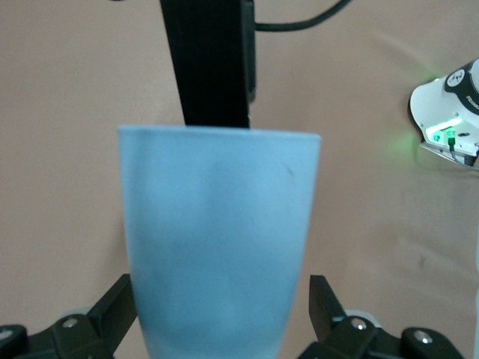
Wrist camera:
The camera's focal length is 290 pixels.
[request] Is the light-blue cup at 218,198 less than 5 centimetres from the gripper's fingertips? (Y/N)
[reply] N
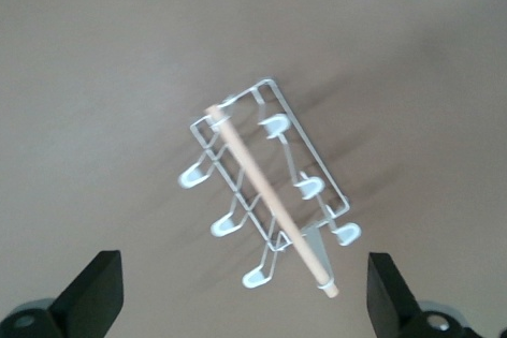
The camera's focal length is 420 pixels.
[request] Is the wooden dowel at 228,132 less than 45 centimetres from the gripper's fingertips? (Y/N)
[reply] Y
